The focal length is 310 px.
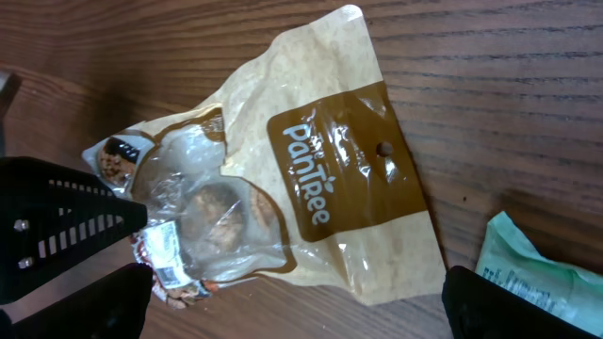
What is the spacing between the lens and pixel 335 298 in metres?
0.191

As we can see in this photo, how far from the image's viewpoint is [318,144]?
0.166 meters

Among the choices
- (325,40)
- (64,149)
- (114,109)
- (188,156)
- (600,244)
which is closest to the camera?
(600,244)

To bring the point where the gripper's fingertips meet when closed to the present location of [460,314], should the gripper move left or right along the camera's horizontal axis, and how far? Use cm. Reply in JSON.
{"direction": "right", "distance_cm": 4.6}

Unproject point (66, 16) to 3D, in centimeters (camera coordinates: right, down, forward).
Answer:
(-22.6, -14.7, 29.4)

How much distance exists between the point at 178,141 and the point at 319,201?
0.110m

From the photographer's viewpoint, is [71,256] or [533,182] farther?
[71,256]

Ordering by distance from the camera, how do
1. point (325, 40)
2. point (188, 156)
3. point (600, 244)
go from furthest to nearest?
point (188, 156) → point (325, 40) → point (600, 244)

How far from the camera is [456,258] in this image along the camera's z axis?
15.2 cm

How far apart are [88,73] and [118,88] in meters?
0.050

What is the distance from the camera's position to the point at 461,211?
0.148 metres

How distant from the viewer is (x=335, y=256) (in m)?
0.175

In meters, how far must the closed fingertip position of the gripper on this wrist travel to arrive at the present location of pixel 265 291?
0.137

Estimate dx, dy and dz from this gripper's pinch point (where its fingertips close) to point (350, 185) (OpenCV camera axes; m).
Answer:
(0.028, -0.025, 0.069)

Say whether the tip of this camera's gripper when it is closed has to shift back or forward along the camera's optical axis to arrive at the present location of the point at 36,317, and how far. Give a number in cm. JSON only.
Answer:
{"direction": "back", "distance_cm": 3.4}

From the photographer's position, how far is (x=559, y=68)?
0.402 feet

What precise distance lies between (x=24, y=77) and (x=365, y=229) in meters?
0.429

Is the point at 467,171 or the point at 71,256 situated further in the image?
the point at 71,256

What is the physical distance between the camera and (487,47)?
0.133 m

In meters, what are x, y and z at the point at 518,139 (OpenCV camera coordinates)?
(0.096, -0.012, 0.132)

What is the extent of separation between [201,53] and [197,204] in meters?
0.107

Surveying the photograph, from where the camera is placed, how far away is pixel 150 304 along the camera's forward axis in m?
0.296

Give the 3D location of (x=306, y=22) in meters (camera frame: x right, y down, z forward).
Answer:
(0.004, -0.083, 0.173)

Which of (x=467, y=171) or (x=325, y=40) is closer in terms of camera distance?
(x=467, y=171)

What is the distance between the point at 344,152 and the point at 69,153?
0.322 metres

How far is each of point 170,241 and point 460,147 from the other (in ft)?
0.648

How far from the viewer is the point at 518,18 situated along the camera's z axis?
126 mm
